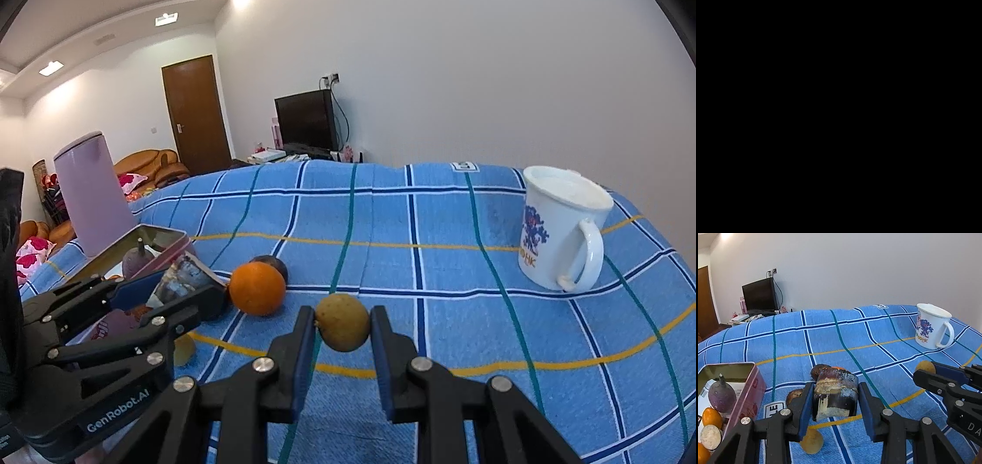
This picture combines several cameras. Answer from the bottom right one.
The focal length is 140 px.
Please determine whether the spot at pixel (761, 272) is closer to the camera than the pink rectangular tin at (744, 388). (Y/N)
N
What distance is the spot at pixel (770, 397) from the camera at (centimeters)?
about 18.3 centimeters
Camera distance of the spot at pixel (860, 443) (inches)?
about 5.0 inches
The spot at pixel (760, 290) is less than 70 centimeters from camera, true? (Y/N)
N
